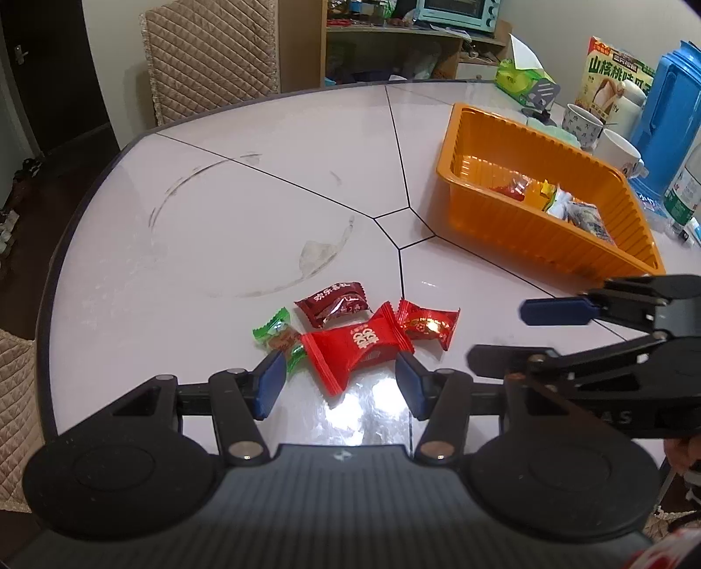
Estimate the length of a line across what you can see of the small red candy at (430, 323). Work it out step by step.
True size ≈ 4.5 cm
Opposite edges: (395, 312), (454, 331)
Apparent size = √((454 − 395)² + (331 − 312)²) = 62 px
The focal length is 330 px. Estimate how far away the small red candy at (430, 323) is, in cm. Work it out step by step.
Depth = focal length × true size ÷ apparent size = 330 × 4.5 ÷ 62 = 24.0 cm
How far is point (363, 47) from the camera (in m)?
1.20
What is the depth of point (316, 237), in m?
0.29
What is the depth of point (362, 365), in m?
0.21
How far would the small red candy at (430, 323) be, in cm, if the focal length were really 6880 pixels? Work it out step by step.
Depth = focal length × true size ÷ apparent size = 6880 × 4.5 ÷ 62 = 499.4 cm
